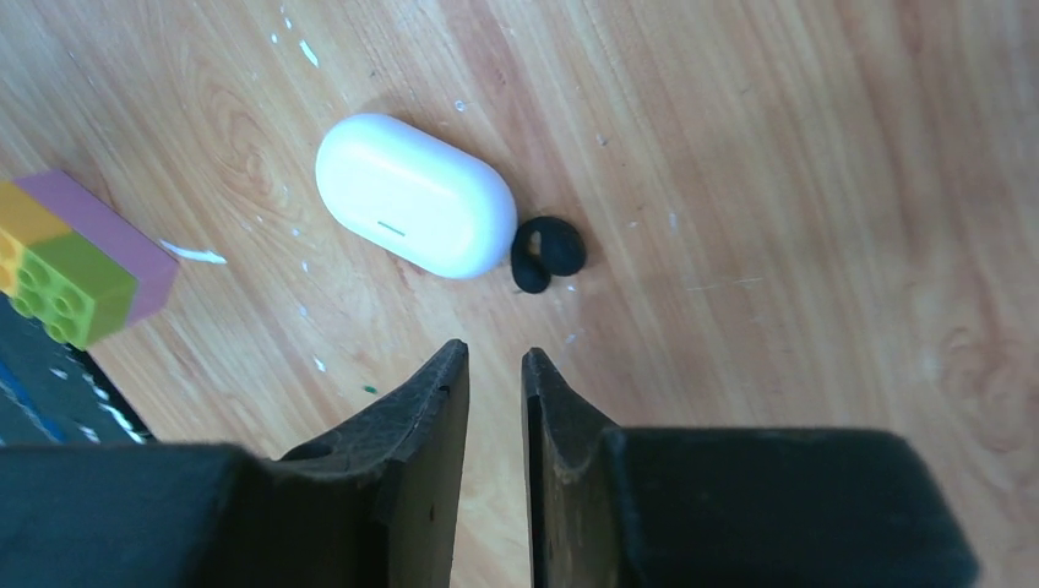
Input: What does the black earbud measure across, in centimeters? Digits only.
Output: 2.5
